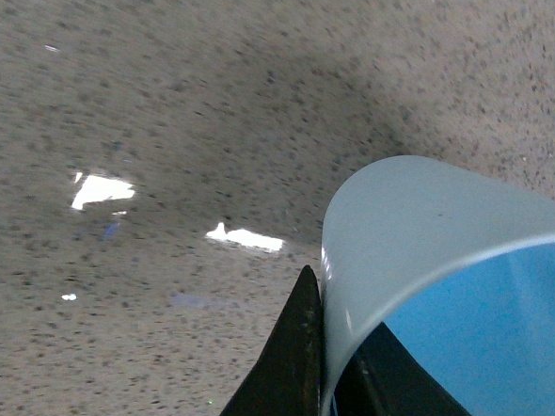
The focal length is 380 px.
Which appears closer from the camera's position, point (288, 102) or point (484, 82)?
point (288, 102)

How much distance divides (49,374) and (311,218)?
12.3 centimetres

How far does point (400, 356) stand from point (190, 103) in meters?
0.112

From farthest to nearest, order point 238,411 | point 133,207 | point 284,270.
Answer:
point 284,270 → point 133,207 → point 238,411

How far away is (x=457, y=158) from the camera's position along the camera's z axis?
0.175m

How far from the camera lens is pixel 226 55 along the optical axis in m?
0.139

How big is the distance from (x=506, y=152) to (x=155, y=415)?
0.205 meters

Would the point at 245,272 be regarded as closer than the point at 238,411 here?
No

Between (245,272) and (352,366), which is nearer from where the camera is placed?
(352,366)

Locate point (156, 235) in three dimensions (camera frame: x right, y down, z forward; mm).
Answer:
(-47, 11, 147)

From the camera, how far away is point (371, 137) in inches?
6.33

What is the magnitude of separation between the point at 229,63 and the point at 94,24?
46mm

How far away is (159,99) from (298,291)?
0.090m

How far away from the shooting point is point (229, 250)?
156mm

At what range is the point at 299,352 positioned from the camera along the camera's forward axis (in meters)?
0.068

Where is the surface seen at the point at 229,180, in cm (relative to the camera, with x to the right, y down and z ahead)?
(-1.9, -1.1, 15.0)

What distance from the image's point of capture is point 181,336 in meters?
0.159

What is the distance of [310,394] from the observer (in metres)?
0.060

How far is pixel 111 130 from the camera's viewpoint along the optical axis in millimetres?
135

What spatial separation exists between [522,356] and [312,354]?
0.093m

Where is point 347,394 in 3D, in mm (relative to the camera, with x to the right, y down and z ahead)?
(13, 35, 70)

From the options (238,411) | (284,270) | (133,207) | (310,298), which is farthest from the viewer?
(284,270)

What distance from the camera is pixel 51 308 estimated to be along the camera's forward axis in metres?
0.143
